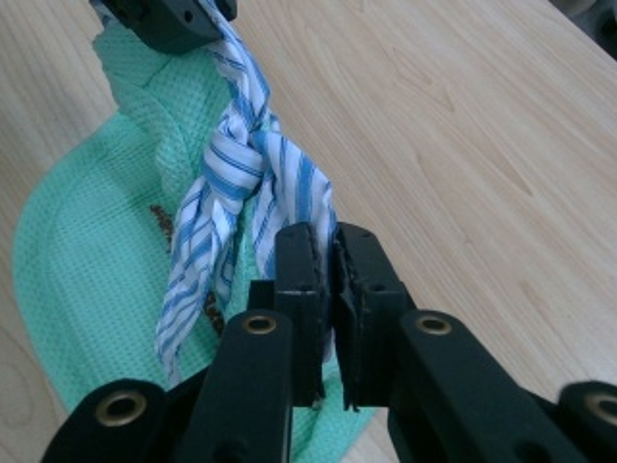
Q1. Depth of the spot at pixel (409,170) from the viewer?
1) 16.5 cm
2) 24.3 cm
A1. 2

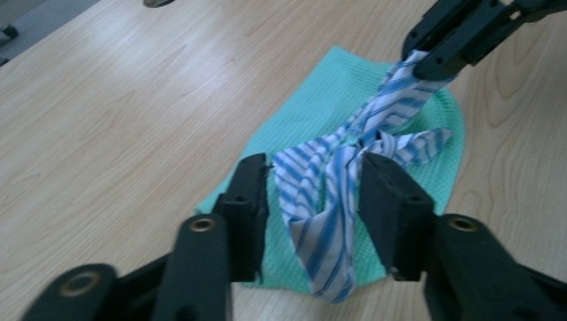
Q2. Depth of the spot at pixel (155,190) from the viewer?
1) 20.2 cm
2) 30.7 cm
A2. 1

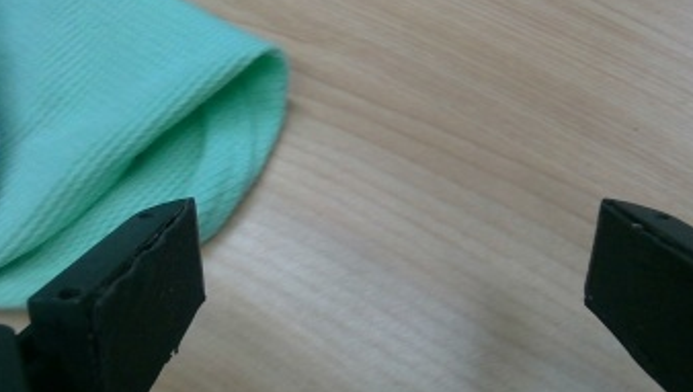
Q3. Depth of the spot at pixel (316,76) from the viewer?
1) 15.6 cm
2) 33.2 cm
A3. 1

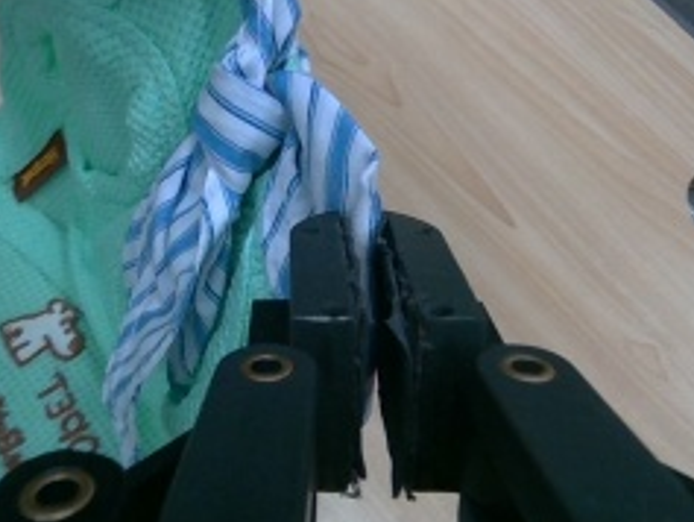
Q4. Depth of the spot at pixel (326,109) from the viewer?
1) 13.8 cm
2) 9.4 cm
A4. 2

